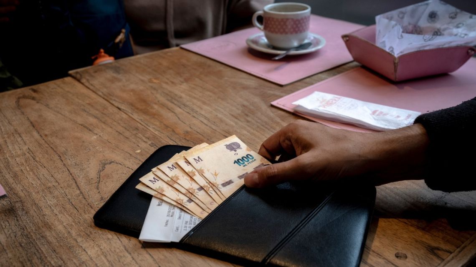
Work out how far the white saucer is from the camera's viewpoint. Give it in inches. 31.9
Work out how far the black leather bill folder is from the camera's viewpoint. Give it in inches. 17.4
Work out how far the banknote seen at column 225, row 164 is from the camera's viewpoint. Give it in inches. 20.1
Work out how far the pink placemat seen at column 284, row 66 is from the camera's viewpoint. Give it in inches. 30.0
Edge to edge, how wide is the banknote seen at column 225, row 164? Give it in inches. 2.2
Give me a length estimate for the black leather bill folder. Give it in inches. 8.8
